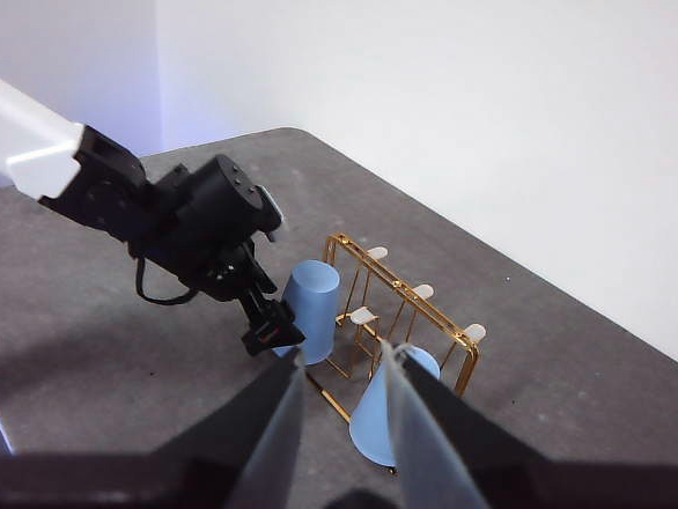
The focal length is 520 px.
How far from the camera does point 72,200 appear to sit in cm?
39.7

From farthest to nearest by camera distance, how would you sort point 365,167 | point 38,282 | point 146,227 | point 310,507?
point 365,167 > point 38,282 > point 310,507 > point 146,227

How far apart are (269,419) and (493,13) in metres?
0.86

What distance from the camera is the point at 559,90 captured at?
2.568ft

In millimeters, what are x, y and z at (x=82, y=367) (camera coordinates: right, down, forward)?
(-299, 132, 621)

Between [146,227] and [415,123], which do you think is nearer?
[146,227]

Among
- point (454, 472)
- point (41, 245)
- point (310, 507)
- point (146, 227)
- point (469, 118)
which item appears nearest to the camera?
point (454, 472)

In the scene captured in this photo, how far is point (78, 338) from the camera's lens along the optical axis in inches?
25.70

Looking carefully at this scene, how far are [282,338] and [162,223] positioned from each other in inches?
6.30

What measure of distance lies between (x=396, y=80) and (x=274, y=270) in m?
0.44

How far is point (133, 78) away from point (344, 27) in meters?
0.79

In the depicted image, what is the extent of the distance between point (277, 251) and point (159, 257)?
1.335 ft

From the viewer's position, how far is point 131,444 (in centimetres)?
55.6

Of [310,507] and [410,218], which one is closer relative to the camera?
[310,507]

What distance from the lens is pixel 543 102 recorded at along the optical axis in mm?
807

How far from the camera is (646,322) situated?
0.81 m

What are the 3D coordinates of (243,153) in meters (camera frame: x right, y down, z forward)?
(-0.196, -0.209, 1.084)

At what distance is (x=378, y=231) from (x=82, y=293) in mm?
480

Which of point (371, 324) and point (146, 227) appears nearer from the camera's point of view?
point (146, 227)

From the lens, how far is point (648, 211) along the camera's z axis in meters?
0.75

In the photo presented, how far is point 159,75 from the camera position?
1575 millimetres

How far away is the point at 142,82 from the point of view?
5.102 feet

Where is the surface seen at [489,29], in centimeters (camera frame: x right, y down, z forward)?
(23.9, -35.6, 82.4)
